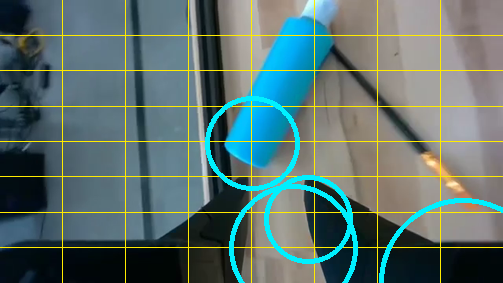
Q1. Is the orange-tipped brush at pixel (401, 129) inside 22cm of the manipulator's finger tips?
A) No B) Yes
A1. B) Yes

